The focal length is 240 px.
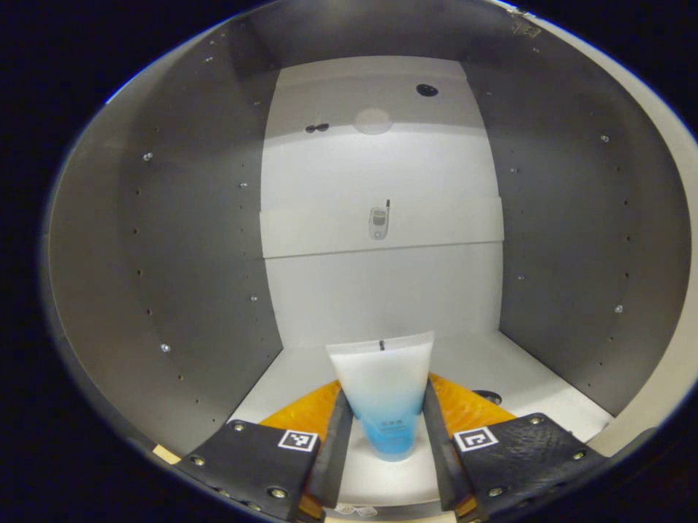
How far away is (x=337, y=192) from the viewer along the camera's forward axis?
327 millimetres

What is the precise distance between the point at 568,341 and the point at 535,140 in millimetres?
273

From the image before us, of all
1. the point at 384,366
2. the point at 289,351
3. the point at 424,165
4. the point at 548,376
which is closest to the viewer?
the point at 384,366

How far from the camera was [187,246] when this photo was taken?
0.182 m

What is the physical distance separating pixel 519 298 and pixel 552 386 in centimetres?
16.1

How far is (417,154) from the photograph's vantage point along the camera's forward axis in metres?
0.310

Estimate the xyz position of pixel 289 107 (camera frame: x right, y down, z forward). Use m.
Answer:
(-0.122, -0.312, 0.322)

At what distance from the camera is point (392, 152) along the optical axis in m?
0.314

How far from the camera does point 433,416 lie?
82 mm

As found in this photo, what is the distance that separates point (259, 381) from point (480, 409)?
0.287 metres

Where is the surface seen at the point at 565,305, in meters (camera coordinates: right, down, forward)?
(0.232, 0.055, 0.165)

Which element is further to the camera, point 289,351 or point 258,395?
point 289,351

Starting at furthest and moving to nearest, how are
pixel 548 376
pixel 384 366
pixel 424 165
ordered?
pixel 424 165
pixel 548 376
pixel 384 366

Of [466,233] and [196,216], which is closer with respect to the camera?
[196,216]

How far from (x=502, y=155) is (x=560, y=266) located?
21.5 cm

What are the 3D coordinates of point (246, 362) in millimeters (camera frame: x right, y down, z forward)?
(-136, 143, 251)

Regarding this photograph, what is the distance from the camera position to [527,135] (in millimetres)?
184

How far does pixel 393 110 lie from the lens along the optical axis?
30.6 cm

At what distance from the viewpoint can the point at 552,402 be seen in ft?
0.394

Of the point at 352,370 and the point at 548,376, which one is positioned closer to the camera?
the point at 352,370

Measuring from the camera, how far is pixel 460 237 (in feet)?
1.028

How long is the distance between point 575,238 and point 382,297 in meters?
0.271

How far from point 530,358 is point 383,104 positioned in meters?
0.504
